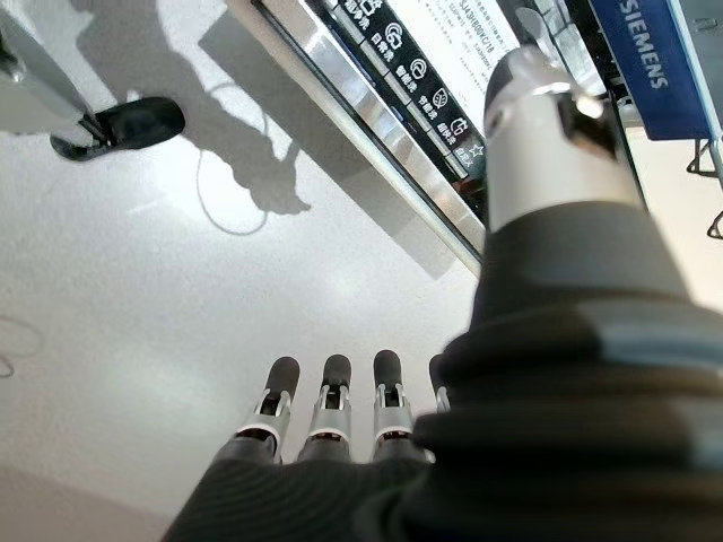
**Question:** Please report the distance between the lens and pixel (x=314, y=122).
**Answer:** Roughly 58.7cm.

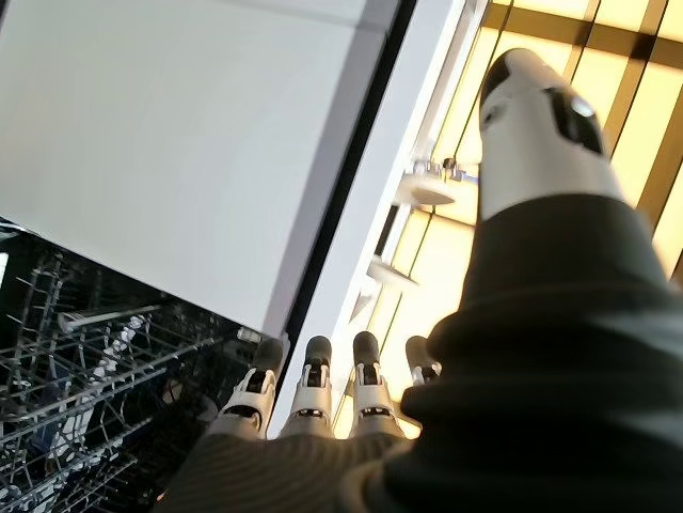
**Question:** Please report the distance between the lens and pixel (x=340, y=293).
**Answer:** Roughly 36.2cm.

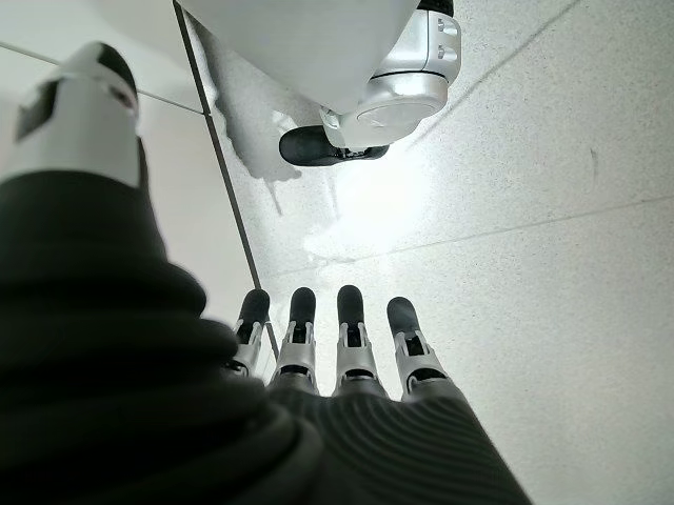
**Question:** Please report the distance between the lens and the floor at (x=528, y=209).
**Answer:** Roughly 56.5cm.

